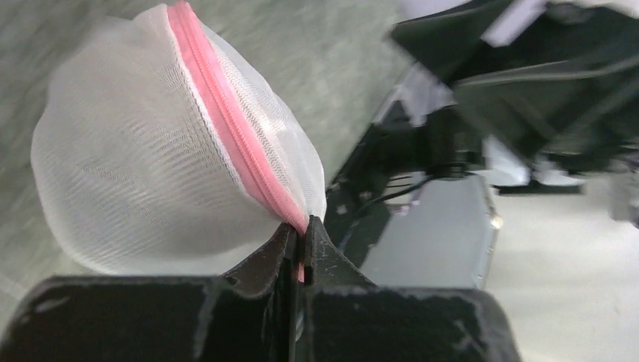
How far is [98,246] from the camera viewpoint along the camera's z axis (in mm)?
144

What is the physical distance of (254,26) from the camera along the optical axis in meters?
0.332

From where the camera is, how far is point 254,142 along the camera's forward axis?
11.5 centimetres

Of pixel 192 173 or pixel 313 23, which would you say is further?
pixel 313 23

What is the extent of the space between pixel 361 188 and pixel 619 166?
0.875 ft

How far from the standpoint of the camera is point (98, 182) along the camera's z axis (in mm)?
134

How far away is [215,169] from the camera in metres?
0.121

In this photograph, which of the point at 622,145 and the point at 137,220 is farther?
the point at 622,145

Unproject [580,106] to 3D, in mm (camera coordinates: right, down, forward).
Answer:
(156, -45, 191)

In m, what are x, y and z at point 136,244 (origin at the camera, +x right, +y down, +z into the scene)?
(-0.081, 0.027, 0.142)

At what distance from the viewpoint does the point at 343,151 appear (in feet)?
1.400

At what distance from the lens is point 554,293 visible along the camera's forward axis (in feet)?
4.090

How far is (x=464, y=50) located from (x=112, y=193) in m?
0.262

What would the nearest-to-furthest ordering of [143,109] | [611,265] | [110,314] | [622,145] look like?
[110,314] → [143,109] → [622,145] → [611,265]

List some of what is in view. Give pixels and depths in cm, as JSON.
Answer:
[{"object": "pink zipper", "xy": [226, 121], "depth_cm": 11.3}]

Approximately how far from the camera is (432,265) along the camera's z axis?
1.956 ft

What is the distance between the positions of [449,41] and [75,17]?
270 millimetres

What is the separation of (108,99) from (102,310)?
120 millimetres
